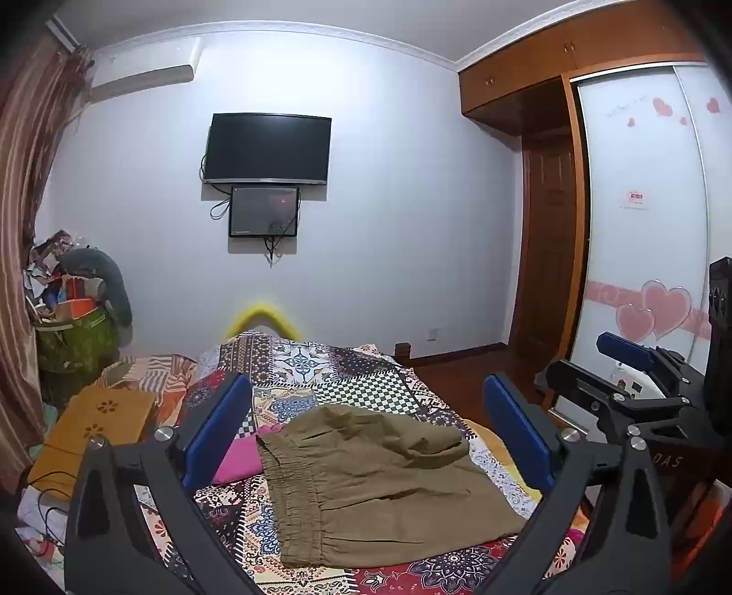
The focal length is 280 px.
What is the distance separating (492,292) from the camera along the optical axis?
228.5cm

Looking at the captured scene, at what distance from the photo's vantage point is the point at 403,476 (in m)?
0.432

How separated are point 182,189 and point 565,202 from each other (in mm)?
2652

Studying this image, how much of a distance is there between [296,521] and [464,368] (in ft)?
6.699

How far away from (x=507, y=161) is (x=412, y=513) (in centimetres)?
258.6

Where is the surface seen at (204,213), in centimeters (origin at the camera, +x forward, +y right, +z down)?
(137.9, -94.6, -47.0)

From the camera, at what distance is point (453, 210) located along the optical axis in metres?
1.964

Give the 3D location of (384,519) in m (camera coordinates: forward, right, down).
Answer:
(0.301, 0.022, 0.315)

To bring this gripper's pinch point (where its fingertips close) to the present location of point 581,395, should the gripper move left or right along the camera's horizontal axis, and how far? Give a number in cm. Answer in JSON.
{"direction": "right", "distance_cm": 11.4}

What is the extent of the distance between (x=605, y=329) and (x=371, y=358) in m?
1.154

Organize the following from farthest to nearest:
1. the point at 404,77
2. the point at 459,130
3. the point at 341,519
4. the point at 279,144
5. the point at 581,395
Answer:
1. the point at 459,130
2. the point at 404,77
3. the point at 279,144
4. the point at 341,519
5. the point at 581,395

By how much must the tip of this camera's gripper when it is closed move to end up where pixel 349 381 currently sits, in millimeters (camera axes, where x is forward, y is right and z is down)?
(686, -56, 228)

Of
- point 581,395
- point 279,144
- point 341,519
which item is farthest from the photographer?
point 279,144

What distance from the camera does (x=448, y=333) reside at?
2200 mm

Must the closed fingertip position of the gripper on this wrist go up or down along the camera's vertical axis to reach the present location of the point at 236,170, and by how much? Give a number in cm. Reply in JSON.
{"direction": "up", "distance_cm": 71.9}

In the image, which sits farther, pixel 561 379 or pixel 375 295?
pixel 375 295

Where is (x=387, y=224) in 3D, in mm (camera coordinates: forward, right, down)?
(1803, 129, -458)

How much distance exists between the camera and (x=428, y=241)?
76.40 inches

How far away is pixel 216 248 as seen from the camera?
4.759 feet

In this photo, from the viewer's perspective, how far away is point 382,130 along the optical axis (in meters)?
1.645

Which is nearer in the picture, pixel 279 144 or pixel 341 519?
pixel 341 519

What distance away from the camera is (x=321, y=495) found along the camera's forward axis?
1.151ft

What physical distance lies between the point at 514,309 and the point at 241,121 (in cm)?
255.5

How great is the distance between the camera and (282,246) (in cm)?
159.3

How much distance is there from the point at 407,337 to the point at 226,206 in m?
1.523

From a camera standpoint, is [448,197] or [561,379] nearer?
[561,379]

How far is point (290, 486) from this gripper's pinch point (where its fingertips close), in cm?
39.4
